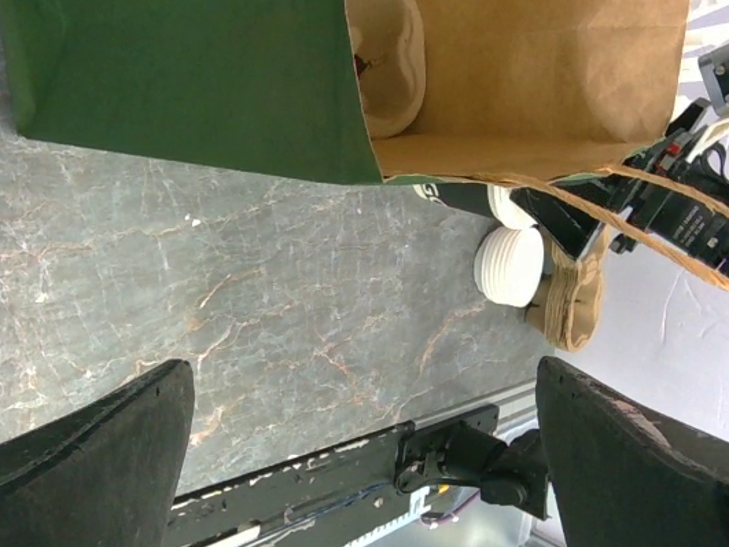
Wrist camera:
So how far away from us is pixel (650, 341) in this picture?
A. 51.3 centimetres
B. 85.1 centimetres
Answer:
B. 85.1 centimetres
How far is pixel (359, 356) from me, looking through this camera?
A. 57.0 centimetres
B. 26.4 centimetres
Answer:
A. 57.0 centimetres
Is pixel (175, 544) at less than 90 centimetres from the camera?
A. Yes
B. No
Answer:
A. Yes
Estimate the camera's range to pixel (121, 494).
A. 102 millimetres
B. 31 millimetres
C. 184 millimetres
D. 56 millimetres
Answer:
A. 102 millimetres
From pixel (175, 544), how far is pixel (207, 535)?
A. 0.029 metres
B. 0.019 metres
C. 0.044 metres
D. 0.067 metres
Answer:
A. 0.029 metres
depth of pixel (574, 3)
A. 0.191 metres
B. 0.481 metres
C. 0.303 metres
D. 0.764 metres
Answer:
C. 0.303 metres
